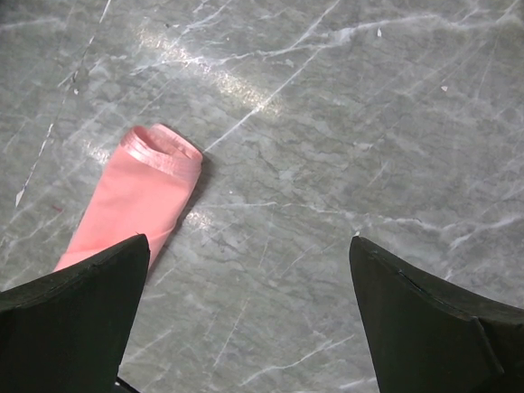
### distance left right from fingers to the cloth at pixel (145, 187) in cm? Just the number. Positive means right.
-10.7

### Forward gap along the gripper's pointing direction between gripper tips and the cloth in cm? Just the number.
15.0

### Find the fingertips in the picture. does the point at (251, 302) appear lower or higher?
lower

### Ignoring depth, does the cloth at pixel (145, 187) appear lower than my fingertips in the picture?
no

